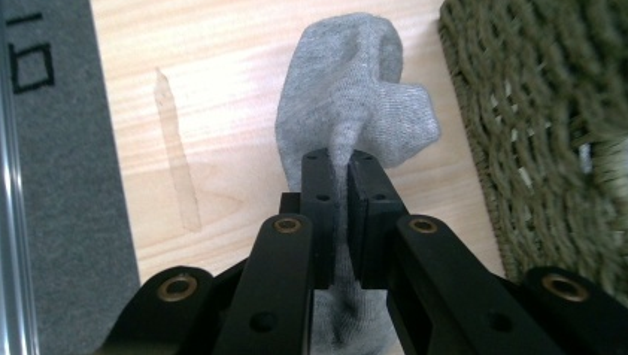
Compare the depth of the surface at column 537, row 161 and the surface at column 214, row 112. Which is farther?
The surface at column 214, row 112.
Would you say the surface at column 363, row 287 lies more than 16 centimetres from where the camera is? Yes or no?
No.
When you look at this photo, can you tell me which of the two, the surface at column 495, row 257 or the surface at column 391, row 225, is positioned farther away from the camera that took it?
The surface at column 495, row 257.
What is the distance between the camera and the surface at column 236, row 270 (centimetres)? Don't use digits.
Seven centimetres.
So how far away from us is the surface at column 322, row 61 in this picture (centimetres)? Don't use digits.
Twelve centimetres.
